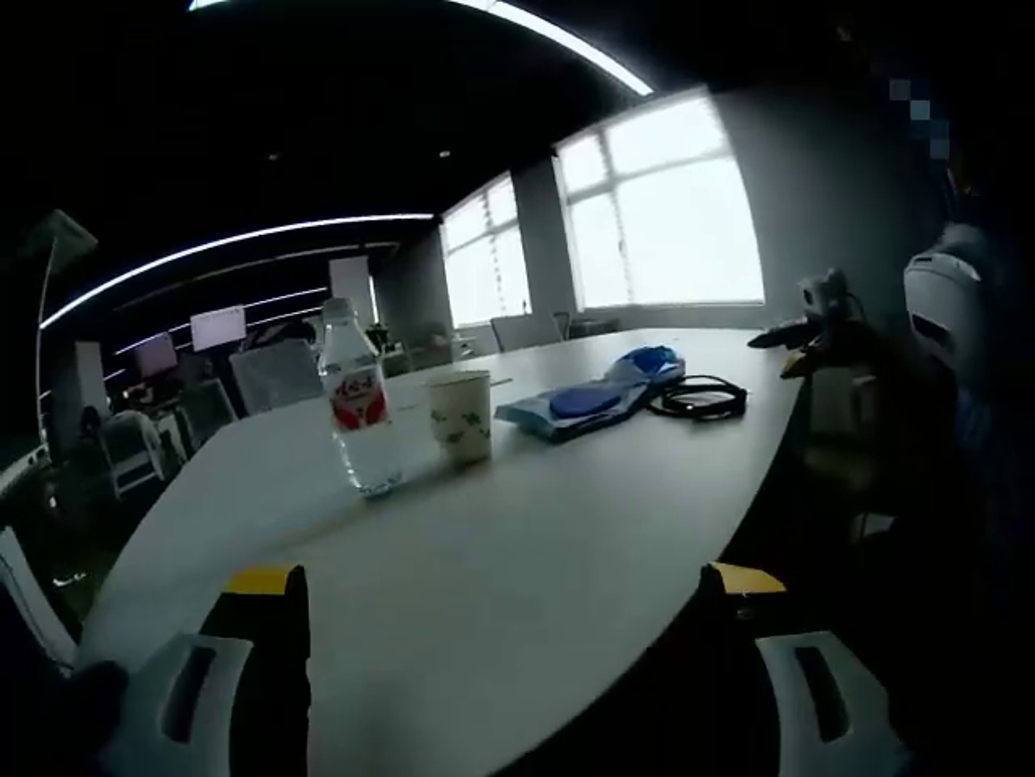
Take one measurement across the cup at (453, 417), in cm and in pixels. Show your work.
True span: about 5.7 cm
Opposite edges: (430, 419), (490, 416)
Span in the image = sqrt((490 - 430)^2 + (419 - 416)^2) = 60 px
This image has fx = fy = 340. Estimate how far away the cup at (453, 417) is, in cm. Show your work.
Distance from the camera = focal length * true span / span in the image = 340 * 5.7 / 60 = 32.3 cm
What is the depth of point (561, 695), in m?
0.096
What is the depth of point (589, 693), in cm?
9.4
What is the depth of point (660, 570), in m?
0.154
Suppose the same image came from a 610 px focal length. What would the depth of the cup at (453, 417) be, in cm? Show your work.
Distance from the camera = focal length * true span / span in the image = 610 * 5.7 / 60 = 58.0 cm
